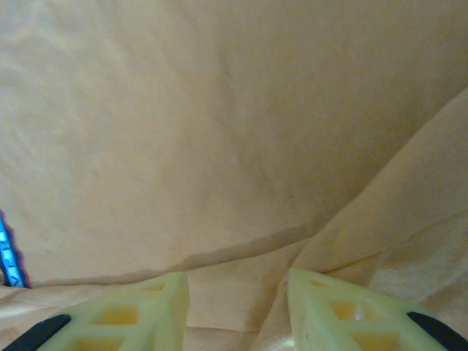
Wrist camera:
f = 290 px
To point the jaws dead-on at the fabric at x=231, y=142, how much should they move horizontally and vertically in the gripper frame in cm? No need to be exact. 0 left and 3 up
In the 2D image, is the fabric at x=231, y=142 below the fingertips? no
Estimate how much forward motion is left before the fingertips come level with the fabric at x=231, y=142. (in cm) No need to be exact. 4
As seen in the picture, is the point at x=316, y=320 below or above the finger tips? below
